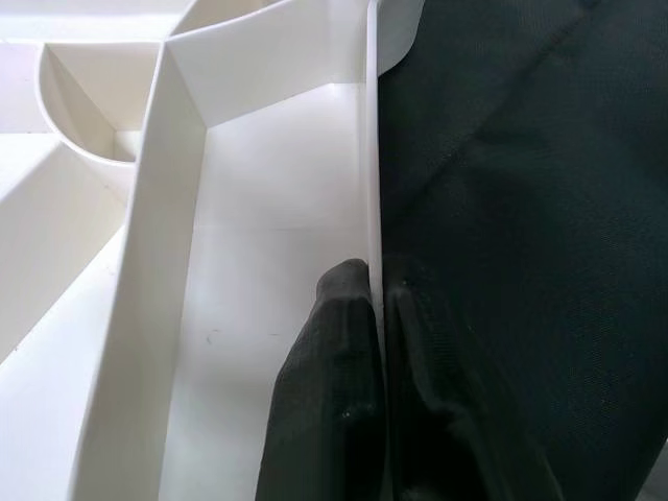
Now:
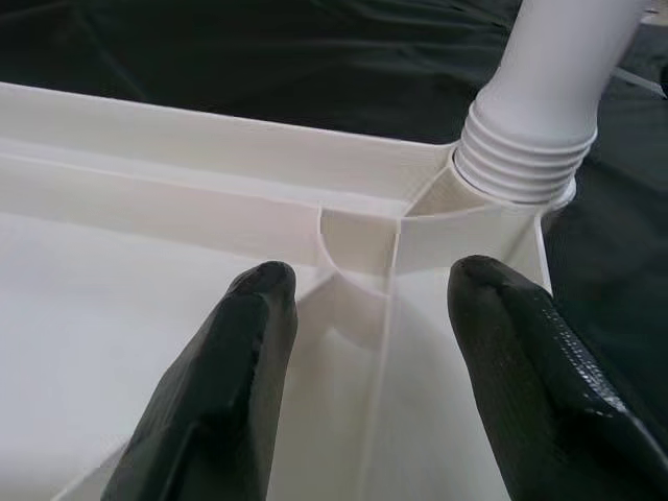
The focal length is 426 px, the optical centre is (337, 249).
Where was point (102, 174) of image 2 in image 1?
out of view
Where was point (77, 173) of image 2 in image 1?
out of view
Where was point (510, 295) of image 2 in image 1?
on the gripper
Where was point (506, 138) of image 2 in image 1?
out of view
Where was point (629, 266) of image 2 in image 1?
[521, 86]
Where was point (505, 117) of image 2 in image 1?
out of view
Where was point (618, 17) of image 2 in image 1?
out of view
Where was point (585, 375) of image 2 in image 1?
on the gripper
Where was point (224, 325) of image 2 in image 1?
on the gripper
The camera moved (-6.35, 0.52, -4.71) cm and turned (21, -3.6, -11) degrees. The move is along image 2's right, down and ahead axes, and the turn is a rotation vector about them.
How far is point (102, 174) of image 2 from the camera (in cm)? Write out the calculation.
Same point in image 1: out of view, so can't triangulate
Estimated depth ≈ 18.5 cm
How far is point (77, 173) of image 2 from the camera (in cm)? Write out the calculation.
Same point in image 1: out of view, so can't triangulate
Estimated depth ≈ 18.6 cm
